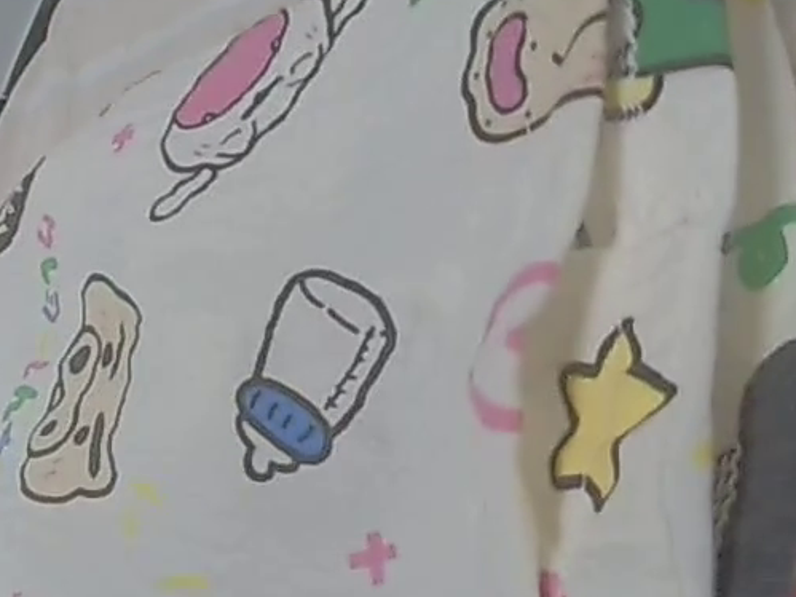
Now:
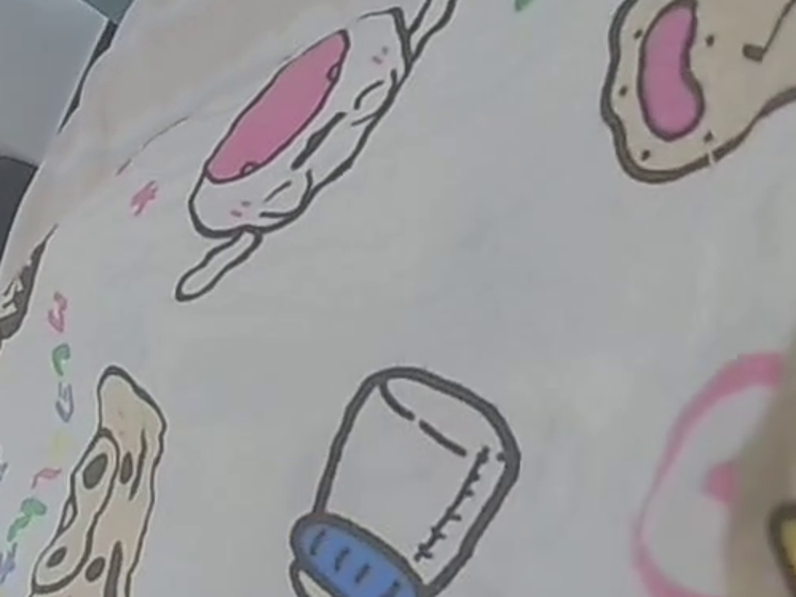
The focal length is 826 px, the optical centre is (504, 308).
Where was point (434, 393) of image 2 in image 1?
[338, 288]
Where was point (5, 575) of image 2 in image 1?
[2, 447]
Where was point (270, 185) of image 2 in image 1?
[224, 132]
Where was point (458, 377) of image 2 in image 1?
[355, 277]
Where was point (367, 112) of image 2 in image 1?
[299, 77]
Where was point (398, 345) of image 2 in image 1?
[314, 253]
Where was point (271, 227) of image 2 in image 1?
[224, 165]
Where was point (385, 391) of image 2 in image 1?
[304, 287]
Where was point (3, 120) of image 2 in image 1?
out of view
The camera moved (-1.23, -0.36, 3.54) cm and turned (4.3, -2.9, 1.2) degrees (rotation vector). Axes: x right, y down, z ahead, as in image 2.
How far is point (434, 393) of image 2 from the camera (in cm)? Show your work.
Match in image 1: (338, 288)
Lens distortion: small
Corrected for the turn = (338, 288) rotated by (-4.3, 2.9, -1.2) degrees = (381, 353)
Disparity in x = 381 − 434 = -53 px
Pixels from centre = 381 − 504 = -123 px
Depth = (focal length × move right − pixels from centre × move ahead) ÷ disparity = (826 × (-1.23) − (-123) × 3.54) ÷ (-53) = (-1015.98 − (-435.42)) ÷ (-53) = -580.56 ÷ (-53) = 11.0 cm
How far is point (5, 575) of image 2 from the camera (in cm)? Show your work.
Match in image 1: (2, 447)
Lens distortion: too large to triangulate
Estimated depth ≈ 18.5 cm
